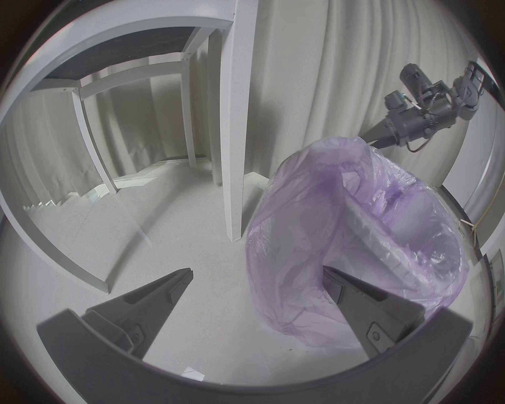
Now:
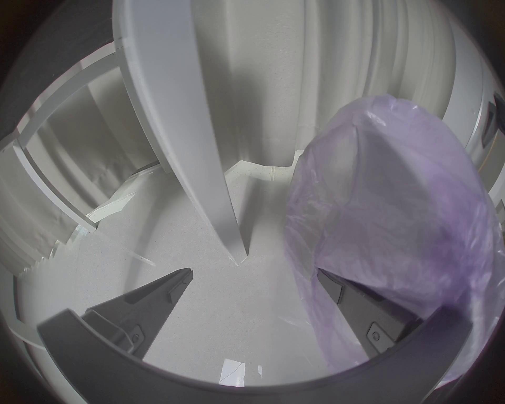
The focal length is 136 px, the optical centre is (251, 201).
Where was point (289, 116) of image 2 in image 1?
[295, 144]
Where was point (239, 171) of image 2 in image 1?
[250, 180]
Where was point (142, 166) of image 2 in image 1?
[172, 156]
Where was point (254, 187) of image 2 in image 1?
[256, 195]
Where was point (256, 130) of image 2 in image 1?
[269, 150]
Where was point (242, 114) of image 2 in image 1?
[261, 136]
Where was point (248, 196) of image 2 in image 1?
[252, 199]
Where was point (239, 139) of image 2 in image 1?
[255, 154]
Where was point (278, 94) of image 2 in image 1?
[289, 127]
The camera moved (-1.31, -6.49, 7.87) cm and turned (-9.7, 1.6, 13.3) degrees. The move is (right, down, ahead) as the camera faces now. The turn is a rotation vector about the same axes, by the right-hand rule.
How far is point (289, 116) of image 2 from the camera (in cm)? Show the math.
Match in image 1: (295, 144)
Lens distortion: too large to triangulate
Depth ~ 25.3 cm
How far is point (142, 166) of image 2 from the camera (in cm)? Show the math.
Match in image 1: (172, 156)
Lens distortion: too large to triangulate
Depth ~ 39.2 cm
